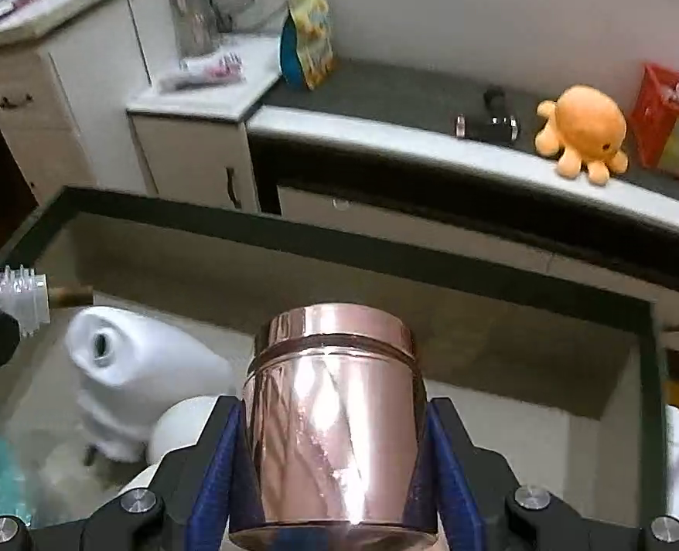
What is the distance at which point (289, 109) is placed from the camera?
3.082 feet

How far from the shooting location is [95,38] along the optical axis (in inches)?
31.18

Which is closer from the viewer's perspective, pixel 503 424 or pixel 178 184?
pixel 503 424

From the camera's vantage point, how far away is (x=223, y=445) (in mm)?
94

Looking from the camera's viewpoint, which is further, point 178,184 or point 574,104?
point 178,184

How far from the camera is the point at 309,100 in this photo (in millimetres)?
961

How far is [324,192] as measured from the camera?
38.06 inches

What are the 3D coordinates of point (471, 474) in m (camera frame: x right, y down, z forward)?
(0.025, 0.038, 0.082)

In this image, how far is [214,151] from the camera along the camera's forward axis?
3.149 feet

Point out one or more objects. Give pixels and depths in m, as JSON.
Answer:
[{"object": "copper jar", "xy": [336, 426], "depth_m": 0.091}, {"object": "low cabinet", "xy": [495, 154], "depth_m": 0.818}, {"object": "orange octopus", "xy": [583, 131], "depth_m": 0.743}, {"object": "box", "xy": [363, 255], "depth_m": 0.187}, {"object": "white jug", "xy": [138, 361], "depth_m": 0.146}]

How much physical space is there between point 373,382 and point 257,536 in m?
0.041

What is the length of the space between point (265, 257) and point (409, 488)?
5.26 inches

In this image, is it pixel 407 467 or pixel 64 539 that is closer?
pixel 64 539

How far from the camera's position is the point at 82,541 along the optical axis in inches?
2.42

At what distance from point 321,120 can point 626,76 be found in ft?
2.323

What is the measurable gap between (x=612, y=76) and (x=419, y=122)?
49.2cm

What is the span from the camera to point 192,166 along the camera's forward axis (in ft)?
3.344

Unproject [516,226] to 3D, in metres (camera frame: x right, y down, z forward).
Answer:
(0.335, -0.093, 0.856)
